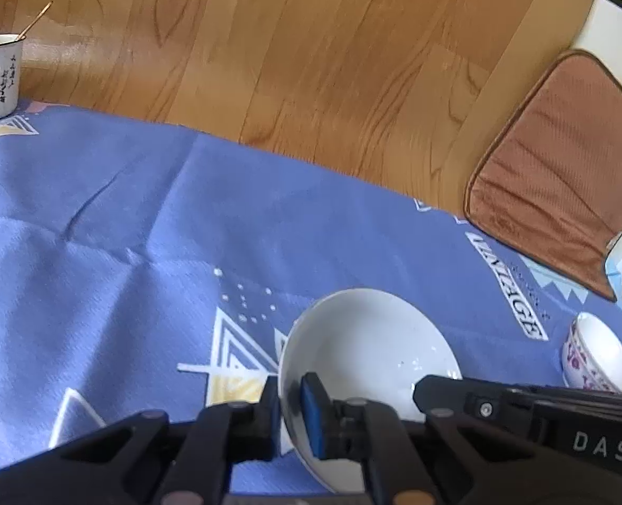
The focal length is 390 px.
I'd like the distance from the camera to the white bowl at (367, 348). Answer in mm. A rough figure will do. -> 171 mm
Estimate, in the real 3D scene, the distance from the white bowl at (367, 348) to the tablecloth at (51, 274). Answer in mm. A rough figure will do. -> 174 mm
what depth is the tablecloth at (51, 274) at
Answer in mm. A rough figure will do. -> 184 mm
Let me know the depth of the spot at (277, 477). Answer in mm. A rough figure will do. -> 149 mm
